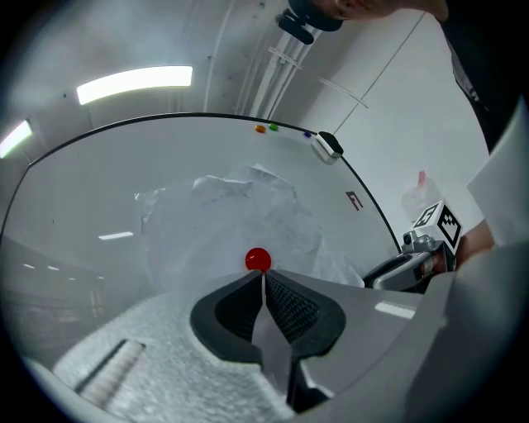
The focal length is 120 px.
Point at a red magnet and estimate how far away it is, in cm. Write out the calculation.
Pixel: (259, 260)
Opposite edges: (245, 256), (271, 262)
Span in pixels = √((271 - 245)² + (262 - 256)²) = 27 px
Actual span ≈ 3.1 cm
Depth = focal length · actual span / span in pixels = 120 · 3.1 / 27 = 13.8 cm
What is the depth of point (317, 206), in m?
0.228
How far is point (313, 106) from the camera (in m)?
1.194
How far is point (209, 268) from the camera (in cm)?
11.9
